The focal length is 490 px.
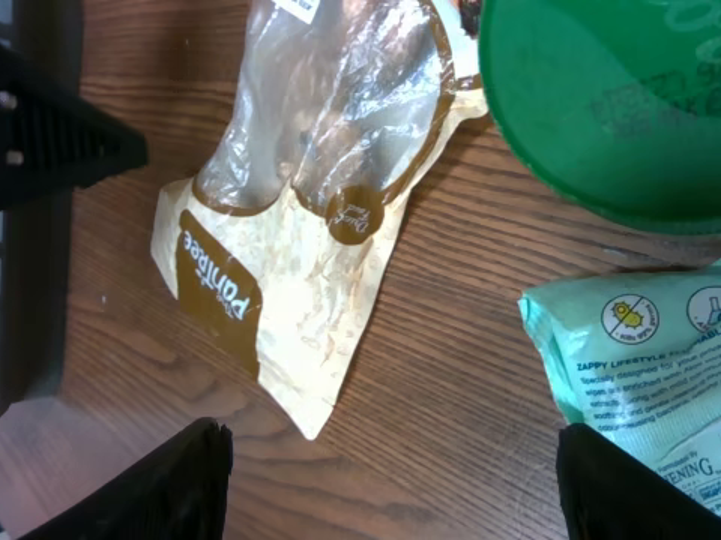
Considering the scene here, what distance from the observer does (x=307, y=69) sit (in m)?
0.191

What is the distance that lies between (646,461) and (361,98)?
0.142 meters

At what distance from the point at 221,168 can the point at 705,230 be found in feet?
0.639

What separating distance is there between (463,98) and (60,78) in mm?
340

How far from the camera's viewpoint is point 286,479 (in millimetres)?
246

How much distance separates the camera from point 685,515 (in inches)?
2.24

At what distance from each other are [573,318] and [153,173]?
0.921 ft

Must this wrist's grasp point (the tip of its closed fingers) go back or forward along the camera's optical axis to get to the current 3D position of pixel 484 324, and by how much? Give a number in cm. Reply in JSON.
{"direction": "forward", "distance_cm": 8.2}

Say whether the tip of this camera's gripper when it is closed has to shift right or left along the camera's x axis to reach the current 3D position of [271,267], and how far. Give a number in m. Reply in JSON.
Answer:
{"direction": "left", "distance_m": 0.046}

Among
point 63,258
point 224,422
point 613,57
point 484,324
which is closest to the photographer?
point 613,57

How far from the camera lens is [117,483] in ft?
0.231

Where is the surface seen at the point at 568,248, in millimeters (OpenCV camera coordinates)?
(69, -7, 157)

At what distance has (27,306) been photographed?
1.266ft

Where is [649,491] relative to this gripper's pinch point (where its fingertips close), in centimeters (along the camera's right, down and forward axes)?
(3.1, -0.4, -3.2)

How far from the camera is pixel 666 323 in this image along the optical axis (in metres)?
0.109

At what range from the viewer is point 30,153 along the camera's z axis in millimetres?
204

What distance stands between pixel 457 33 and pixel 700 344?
0.401ft

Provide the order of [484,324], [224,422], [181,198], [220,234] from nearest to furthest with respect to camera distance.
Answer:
[484,324] → [220,234] → [181,198] → [224,422]

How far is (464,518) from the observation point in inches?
7.20

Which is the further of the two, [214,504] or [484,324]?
[484,324]

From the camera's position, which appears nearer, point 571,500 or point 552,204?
point 571,500

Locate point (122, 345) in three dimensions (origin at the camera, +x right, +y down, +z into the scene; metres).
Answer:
(-0.162, 0.052, 0.348)

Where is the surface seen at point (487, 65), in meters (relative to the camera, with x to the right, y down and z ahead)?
(0.023, -0.037, 0.085)

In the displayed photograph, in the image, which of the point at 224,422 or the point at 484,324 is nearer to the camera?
the point at 484,324

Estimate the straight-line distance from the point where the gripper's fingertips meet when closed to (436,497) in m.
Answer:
0.114

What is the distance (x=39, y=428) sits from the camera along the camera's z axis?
17.46 inches
